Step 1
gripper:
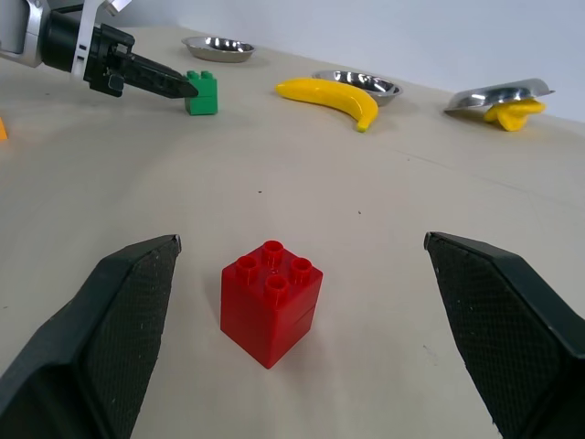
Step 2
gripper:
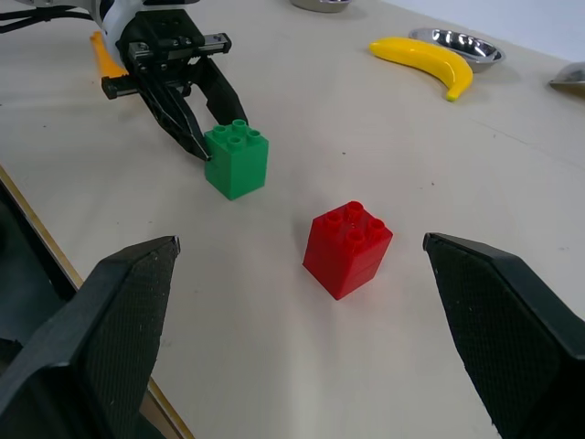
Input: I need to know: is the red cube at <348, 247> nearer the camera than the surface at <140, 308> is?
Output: no
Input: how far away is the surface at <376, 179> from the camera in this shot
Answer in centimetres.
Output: 28.6 cm
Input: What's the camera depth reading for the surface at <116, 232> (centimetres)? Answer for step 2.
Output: 21.6 cm
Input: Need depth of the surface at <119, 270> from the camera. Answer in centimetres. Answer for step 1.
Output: 7.2 cm
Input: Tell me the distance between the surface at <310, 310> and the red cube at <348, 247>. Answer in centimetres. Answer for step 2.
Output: 4.2 cm
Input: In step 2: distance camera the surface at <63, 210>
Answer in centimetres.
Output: 22.4 cm
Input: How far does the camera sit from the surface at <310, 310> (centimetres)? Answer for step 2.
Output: 19.3 cm
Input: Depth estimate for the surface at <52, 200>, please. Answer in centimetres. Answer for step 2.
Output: 22.9 cm
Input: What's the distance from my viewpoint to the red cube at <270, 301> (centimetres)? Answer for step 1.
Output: 13.7 cm
